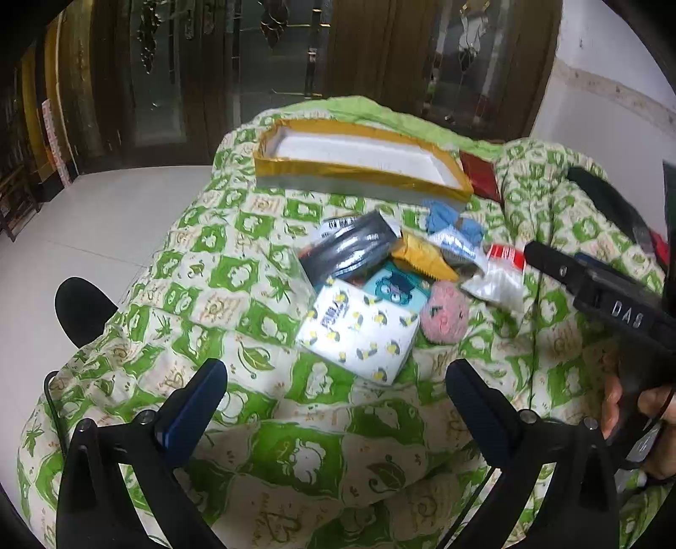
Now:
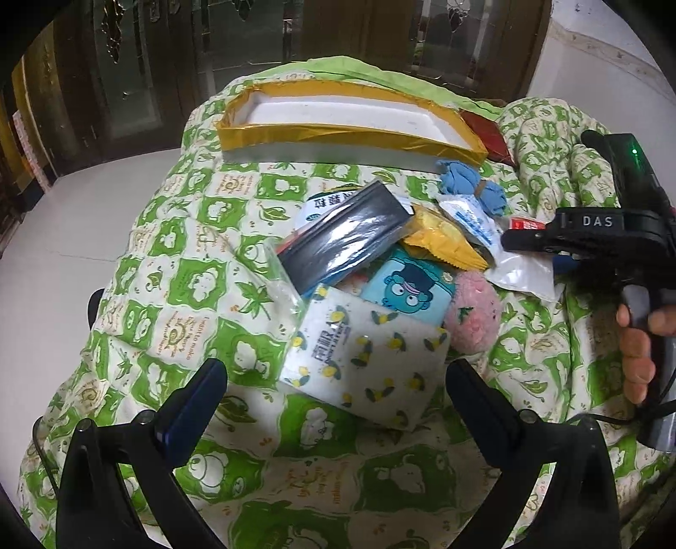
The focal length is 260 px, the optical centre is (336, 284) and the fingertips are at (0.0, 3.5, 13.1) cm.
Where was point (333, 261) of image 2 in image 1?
[339, 264]
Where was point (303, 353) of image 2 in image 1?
[314, 321]
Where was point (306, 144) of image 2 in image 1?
[324, 178]
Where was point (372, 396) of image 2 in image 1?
[360, 355]
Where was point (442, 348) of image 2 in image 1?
[413, 325]
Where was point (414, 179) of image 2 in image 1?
[409, 211]
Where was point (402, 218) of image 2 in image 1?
[390, 237]
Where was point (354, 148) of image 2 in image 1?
[362, 184]
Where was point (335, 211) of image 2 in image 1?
[343, 231]
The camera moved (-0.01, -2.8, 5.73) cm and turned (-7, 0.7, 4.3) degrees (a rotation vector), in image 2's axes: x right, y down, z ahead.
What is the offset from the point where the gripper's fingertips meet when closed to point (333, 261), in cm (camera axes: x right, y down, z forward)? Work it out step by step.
In image 1: (339, 264)
Lens distortion: small
Without the rotation = (339, 264) rotated by (7, -0.7, -4.3) degrees = (333, 232)
Disparity in y = 232 - 261 = -29 px
Pixels from centre = 232 - 284 = -52 px
Depth = (focal length × move down - pixels from centre × move ahead) / disparity = (260 × (-2.8) - (-52) × 5.73) / (-29) = (-728 - (-297.96)) / (-29) = -430.04 / (-29) = 14.8 cm
Right of the camera = (x - centre x) × depth / focal length = (333 - 336) × 14.8 / 260 = -0.2 cm
Down from the camera = (y - centre y) × depth / focal length = (261 - 284) × 14.8 / 260 = -1.3 cm
Offset = (right, down, depth) - fingertips = (-0.2, -1.3, 14.8) - (0.0, 3.5, 13.1) = (-0.2, -4.8, 1.7) cm
Between the fingers? no
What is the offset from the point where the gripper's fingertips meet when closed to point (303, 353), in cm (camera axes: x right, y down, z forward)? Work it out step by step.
In image 1: (314, 321)
Lens distortion: small
Without the rotation = (314, 321) rotated by (7, -0.7, -4.3) degrees = (313, 291)
Disparity in y = 291 - 353 = -62 px
Pixels from centre = 291 - 284 = 7 px
Depth = (focal length × move down - pixels from centre × move ahead) / disparity = (260 × (-2.8) - 7 × 5.73) / (-62) = (-728 - 40.11) / (-62) = -768.11 / (-62) = 12.4 cm
Right of the camera ≈ -1.7 cm
Down from the camera ≈ 3.4 cm
Offset = (right, down, depth) - fingertips = (-1.7, 3.4, 12.4) - (0.0, 3.5, 13.1) = (-1.7, -0.1, -0.7) cm
Between the fingers? yes
